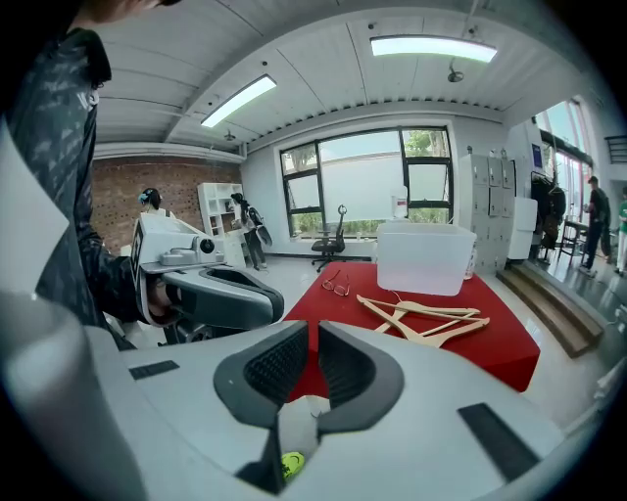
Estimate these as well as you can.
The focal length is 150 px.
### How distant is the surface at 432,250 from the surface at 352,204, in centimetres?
approx 289.9 cm

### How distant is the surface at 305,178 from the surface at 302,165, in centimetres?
approx 31.8 cm

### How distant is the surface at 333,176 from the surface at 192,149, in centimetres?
approx 294.8 cm

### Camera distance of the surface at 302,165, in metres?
3.288 m.

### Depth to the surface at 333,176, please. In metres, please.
It's roughly 3.108 m from the lens.

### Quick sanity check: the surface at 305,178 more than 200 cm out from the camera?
yes

